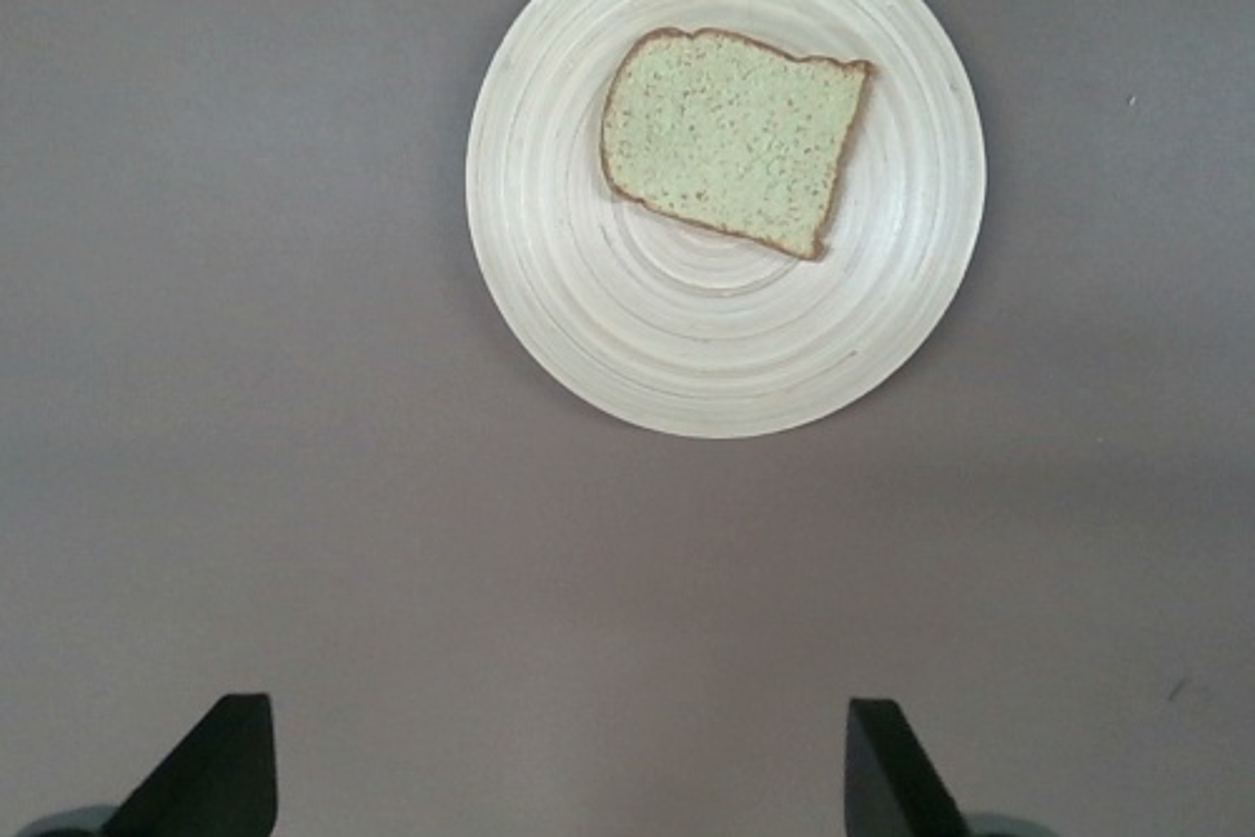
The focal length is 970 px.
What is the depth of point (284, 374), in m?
0.653
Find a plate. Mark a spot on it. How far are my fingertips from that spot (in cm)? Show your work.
Where the fingertips would meet: pixel (560, 756), depth ≈ 16.4 cm
Plate: pixel (690, 329), depth ≈ 60.2 cm
Forward = object depth - fingertip depth = 60.2 - 16.4 = 43.8 cm
Right of the fingertips ≈ 5.3 cm
Down from the fingertips ≈ -9.9 cm
Distance = sqrt(forward^2 + right^2 + down^2) = sqrt(43.8^2 + 5.3^2 + (-9.9)^2) = 45.2 cm
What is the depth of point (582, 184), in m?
0.594
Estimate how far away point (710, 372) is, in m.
0.601
